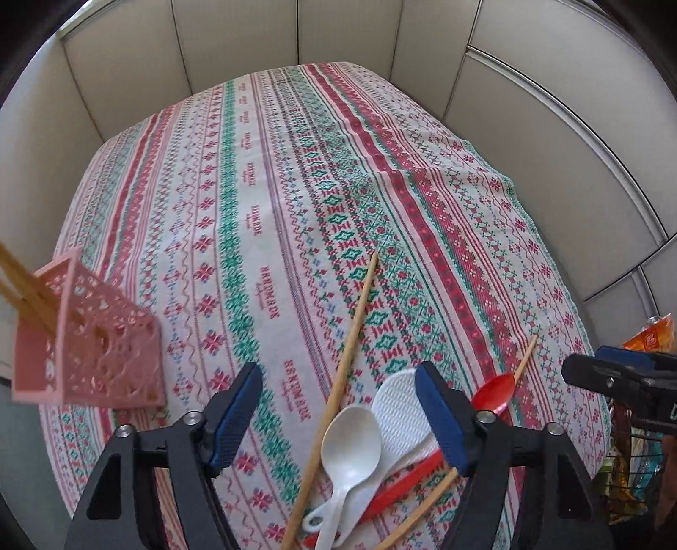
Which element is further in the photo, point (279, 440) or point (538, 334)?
point (538, 334)

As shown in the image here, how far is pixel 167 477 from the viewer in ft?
0.407

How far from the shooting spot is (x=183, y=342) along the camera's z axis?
0.541ft

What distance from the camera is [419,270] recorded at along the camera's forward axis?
19.9 cm

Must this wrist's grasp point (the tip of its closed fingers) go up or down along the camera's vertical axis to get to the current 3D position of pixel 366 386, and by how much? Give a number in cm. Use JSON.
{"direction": "down", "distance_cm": 2.4}

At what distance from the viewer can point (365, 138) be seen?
10.55 inches

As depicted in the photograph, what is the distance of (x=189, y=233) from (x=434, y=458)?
26.7 cm

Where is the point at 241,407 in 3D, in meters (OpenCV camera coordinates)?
(-0.035, 0.040, 0.083)

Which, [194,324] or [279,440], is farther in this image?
[194,324]

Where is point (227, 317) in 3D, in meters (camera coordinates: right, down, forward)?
(-0.081, 0.014, 0.175)

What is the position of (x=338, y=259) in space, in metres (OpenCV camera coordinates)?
(-0.001, -0.029, 0.198)

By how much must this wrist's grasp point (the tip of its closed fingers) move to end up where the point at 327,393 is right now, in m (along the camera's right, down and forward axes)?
(-0.008, 0.028, 0.031)

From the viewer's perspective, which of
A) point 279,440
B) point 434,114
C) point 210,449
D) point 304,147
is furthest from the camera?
point 434,114

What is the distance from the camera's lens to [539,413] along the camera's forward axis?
15.7cm

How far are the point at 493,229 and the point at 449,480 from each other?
8.86 inches

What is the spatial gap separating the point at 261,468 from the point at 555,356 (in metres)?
0.260

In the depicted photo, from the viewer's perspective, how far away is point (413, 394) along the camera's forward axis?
0.155 m

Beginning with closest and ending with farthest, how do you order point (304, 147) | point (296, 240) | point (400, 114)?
1. point (296, 240)
2. point (304, 147)
3. point (400, 114)

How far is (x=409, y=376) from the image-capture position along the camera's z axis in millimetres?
156

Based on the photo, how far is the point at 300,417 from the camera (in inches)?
6.05

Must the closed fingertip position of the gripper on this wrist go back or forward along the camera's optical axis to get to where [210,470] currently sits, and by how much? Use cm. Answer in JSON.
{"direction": "back", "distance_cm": 7.5}

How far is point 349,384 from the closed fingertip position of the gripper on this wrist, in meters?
0.041

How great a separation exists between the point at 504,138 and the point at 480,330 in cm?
68.8

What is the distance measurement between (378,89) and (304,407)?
0.472m

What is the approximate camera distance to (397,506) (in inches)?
5.17

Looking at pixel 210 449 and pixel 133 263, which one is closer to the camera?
pixel 210 449

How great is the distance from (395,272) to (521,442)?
15.3 centimetres
